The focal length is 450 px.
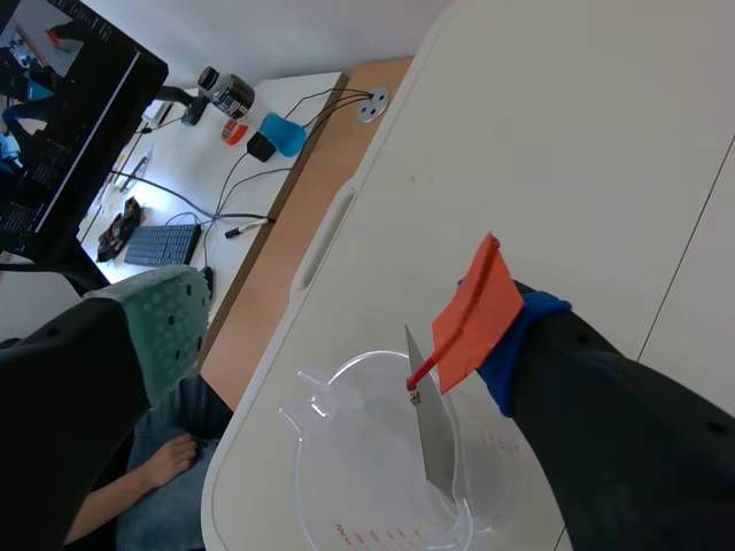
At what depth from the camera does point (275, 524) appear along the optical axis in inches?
12.85

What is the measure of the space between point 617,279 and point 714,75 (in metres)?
0.130

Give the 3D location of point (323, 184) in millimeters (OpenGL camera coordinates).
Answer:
(-96, 167, -848)

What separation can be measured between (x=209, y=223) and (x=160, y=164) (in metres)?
0.555

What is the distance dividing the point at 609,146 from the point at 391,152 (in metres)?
0.184

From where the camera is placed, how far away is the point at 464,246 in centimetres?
31.7

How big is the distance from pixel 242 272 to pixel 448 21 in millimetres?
635

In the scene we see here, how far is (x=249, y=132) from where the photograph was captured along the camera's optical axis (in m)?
1.113

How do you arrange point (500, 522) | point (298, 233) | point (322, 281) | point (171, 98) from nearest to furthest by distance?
1. point (500, 522)
2. point (322, 281)
3. point (298, 233)
4. point (171, 98)

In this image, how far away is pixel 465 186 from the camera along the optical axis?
0.336m

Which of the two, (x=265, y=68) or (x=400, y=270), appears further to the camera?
(x=265, y=68)

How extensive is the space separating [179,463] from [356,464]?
887mm

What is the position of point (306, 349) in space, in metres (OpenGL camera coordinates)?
(-0.057, -0.064, -0.376)

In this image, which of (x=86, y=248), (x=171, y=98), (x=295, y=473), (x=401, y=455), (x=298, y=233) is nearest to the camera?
(x=401, y=455)

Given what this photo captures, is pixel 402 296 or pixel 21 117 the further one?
pixel 21 117

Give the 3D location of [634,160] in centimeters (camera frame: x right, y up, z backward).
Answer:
(15.4, 6.7, -26.3)

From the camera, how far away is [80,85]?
1071mm

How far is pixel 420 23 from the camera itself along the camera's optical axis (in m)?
0.726

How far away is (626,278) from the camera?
0.793 ft

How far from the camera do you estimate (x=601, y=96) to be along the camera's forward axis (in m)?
0.291

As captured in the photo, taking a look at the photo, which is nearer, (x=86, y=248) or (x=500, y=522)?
(x=500, y=522)

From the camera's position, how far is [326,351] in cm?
36.0

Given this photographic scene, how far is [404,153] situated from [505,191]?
11.2 centimetres
